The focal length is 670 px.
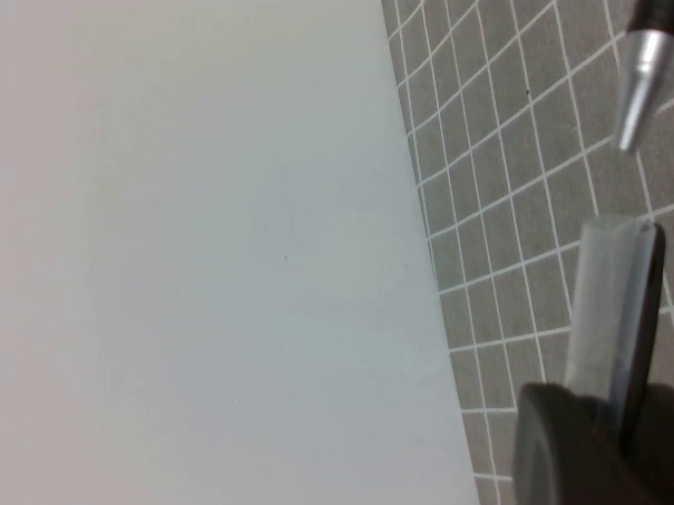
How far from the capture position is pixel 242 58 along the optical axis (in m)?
0.60

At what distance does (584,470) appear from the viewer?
0.263 ft

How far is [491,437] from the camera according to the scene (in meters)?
0.55

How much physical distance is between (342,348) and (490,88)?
241 mm

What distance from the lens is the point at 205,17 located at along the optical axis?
59.8cm

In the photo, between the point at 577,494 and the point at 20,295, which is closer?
the point at 577,494

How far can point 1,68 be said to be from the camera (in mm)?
521

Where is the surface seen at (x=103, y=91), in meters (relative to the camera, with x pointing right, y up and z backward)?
(-0.188, 0.129, -0.548)

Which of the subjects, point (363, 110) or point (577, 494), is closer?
point (577, 494)

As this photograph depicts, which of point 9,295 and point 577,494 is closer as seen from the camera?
point 577,494

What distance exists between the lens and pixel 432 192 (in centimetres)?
62.1

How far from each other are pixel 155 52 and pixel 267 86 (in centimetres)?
9.8

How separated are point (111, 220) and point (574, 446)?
48.5 cm

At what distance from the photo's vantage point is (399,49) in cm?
67.5

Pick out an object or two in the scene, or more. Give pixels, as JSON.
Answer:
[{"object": "pen", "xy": [643, 70]}]

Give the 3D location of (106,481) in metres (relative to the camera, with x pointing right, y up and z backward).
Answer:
(-0.162, -0.161, -0.474)

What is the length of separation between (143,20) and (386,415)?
392 millimetres

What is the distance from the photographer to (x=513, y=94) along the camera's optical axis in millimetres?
505
